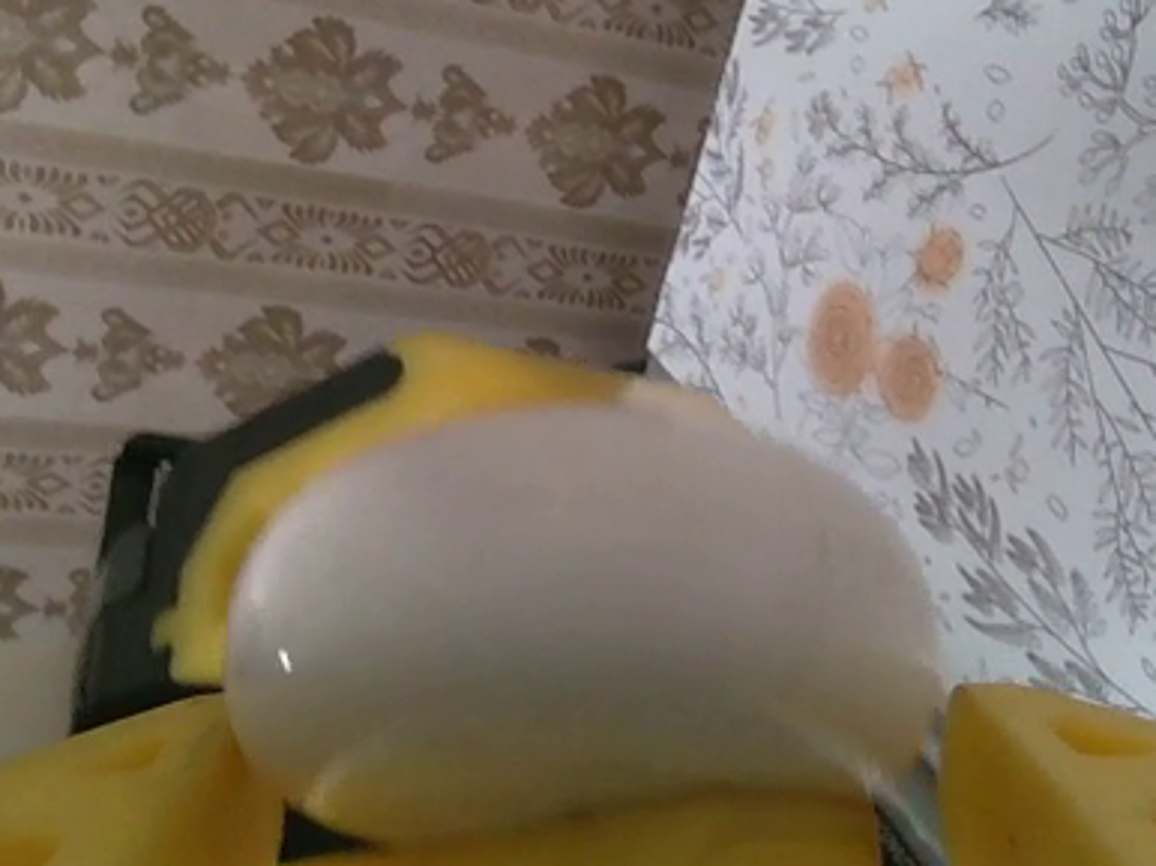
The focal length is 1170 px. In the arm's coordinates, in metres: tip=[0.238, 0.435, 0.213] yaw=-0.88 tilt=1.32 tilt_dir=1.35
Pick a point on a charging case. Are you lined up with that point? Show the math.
Charging case: at (588, 615)
Going straight down, the gripper lands: right of the image
Offset right in the image ~ 0.030 m (as if seen from straight overhead; perspective puts the point's pixel left of the landing spot)
Offset up in the image ~ 0.005 m
Image right, in the arm's axes = (cos(yaw), sin(yaw)) = (cos(-0.88), sin(-0.88)) = (0.637, -0.771)
Image up, in the arm's axes = (-sin(yaw), cos(yaw)) = (0.771, 0.637)
Move = offset right * image right + offset up * image up = 0.030 * (0.637, -0.771) + 0.005 * (0.771, 0.637) = (0.023, -0.020) m
Goal = tip + move = (0.238, 0.435) + (0.023, -0.020) = (0.261, 0.415) m
Length of the move = sqrt(0.023**2 + (-0.020)**2) = 0.030 m
Lined up (within 0.02 m)? 0.030 >= 0.02, so no
